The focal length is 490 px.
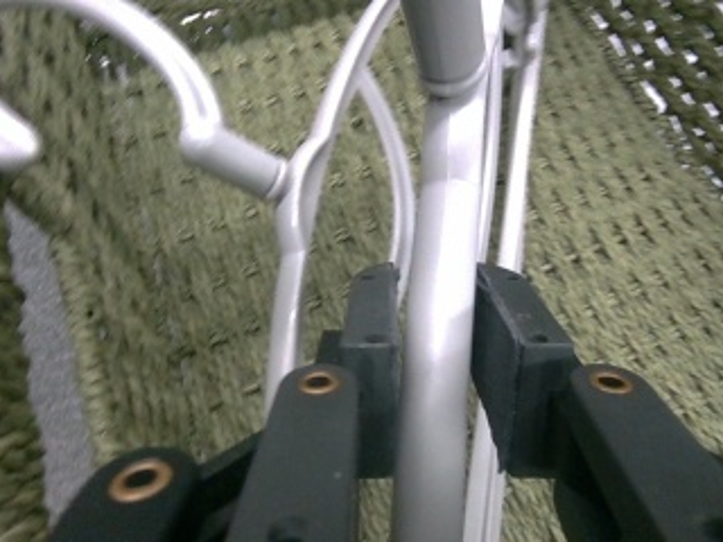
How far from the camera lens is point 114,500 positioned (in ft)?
0.184

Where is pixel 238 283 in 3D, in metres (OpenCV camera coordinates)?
(-0.051, 0.005, 0.206)

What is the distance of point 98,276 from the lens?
150 millimetres

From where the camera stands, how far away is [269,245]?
0.212 metres

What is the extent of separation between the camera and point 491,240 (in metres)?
0.214

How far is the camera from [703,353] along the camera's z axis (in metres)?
0.193

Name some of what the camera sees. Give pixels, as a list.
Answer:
- hanger bar (437, 226)

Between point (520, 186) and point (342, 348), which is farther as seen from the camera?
point (520, 186)

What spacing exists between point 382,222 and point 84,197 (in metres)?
0.112

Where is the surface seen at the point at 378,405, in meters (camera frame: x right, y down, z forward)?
(0.003, 0.021, 0.077)

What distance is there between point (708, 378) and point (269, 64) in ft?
0.802

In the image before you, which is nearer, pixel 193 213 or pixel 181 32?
pixel 193 213

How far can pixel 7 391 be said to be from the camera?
86 mm

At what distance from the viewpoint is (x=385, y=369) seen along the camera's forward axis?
0.076m

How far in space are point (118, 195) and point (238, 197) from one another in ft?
0.154

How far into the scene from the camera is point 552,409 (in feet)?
0.244

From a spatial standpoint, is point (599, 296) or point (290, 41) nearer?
point (599, 296)

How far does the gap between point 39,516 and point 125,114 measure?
0.199 meters
